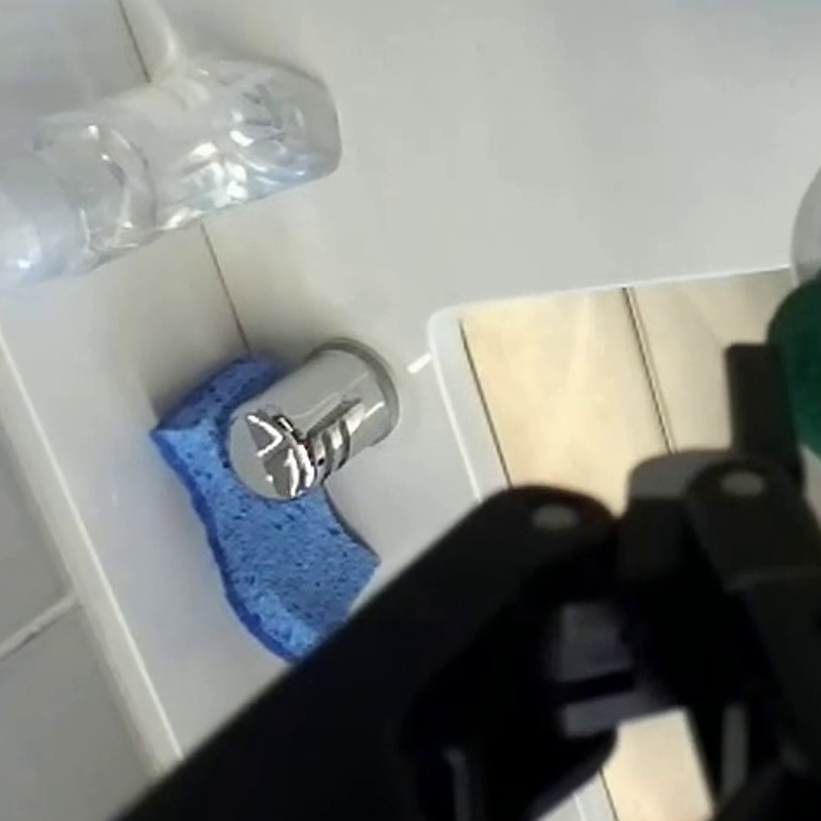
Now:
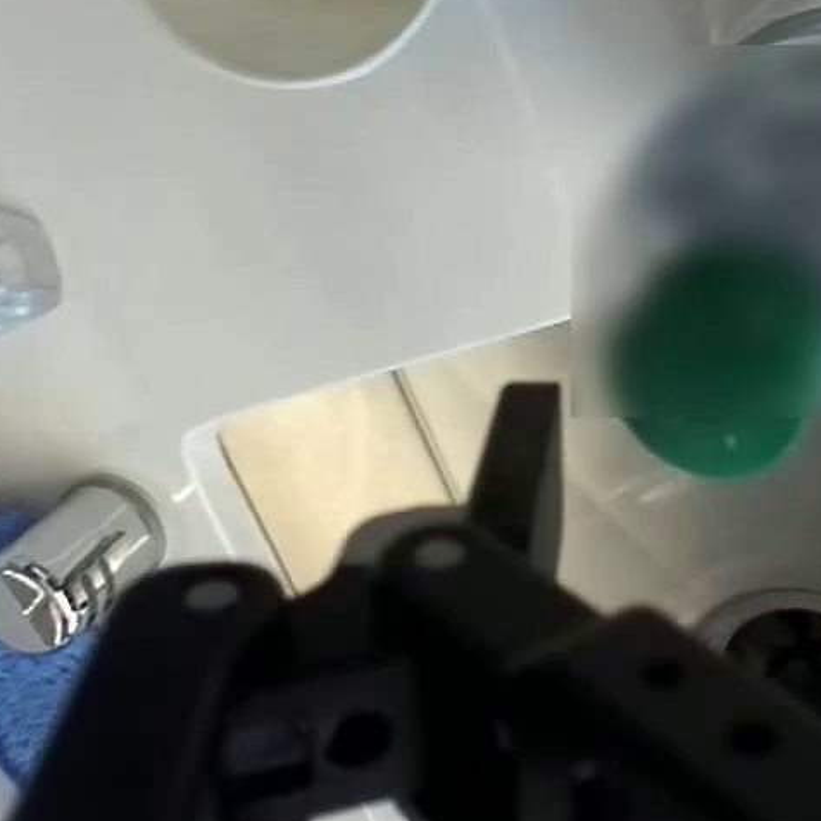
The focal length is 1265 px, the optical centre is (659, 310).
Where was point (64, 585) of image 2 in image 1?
[306, 440]
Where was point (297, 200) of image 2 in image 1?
[577, 102]
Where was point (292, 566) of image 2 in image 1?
[512, 453]
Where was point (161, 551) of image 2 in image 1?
[397, 423]
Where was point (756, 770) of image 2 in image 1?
on the gripper
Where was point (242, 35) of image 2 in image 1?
out of view
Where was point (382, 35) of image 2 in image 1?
out of view
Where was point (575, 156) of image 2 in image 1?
out of view
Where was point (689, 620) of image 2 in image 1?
out of view
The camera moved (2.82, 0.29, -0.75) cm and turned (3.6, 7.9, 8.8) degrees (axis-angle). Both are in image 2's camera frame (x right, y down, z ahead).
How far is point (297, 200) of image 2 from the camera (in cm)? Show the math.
Match in image 1: (577, 102)
Lens distortion: small
Corrected for the turn = (577, 102) rotated by (-3.6, -7.9, -8.8) degrees = (376, 208)
Parallax in x = 376 - 297 = 79 px
Pixels from centre = 376 - 659 = -283 px
Depth = (focal length * move right - pixels from centre * move ahead) / parallax = (1265 * 2.82 - (-283) * (-0.75)) / 79 = (3567.3 - 212.25) / 79 = 3355.05 / 79 = 42.5 cm
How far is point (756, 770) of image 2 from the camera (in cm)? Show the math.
Match in image 1: it moves with the camera, so can't triangulate
Depth by eye ~ 8.1 cm
